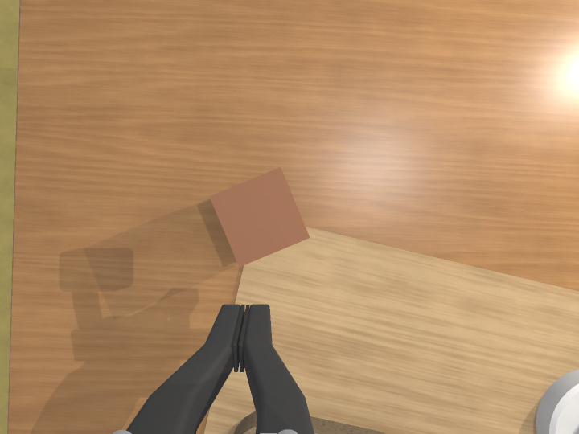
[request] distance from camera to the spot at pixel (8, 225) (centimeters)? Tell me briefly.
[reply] Roughly 122.0cm.
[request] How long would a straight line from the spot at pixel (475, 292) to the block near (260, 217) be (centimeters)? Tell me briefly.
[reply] About 19.3cm apart.
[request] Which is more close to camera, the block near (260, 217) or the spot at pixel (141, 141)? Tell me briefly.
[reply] It looks like the block near (260, 217) is nearer.
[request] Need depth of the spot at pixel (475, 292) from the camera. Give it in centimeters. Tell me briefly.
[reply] It's about 34.9cm away.
